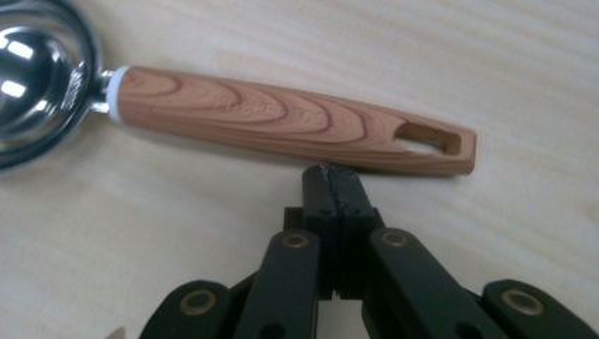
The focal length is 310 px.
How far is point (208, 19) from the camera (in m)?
0.130
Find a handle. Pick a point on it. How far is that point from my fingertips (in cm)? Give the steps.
Where the fingertips would meet: at (323, 193), depth ≈ 11.2 cm
Handle: at (280, 120), depth ≈ 11.6 cm
Forward = object depth - fingertip depth = 11.6 - 11.2 = 0.4 cm
Right of the fingertips ≈ -1.6 cm
Down from the fingertips ≈ -2.7 cm
Distance = √(forward² + right² + down²) = √(0.4² + (-1.6)² + (-2.7)²) = 3.2 cm
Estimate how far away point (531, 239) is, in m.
0.119
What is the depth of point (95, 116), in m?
0.130
